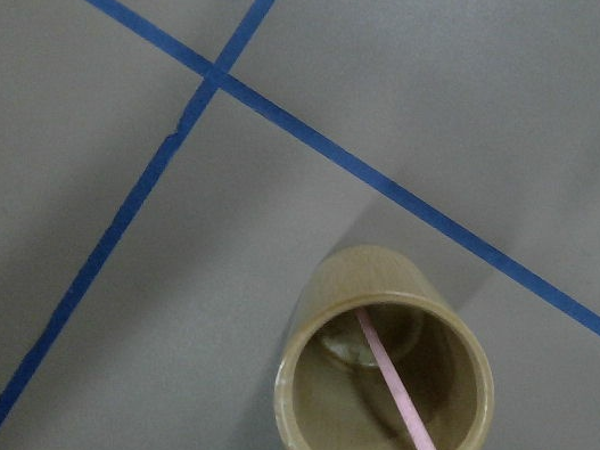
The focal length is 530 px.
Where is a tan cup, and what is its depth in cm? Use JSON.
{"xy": [338, 417], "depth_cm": 24.4}
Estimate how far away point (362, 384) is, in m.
0.294
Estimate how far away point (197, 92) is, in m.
0.315
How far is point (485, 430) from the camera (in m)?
0.204
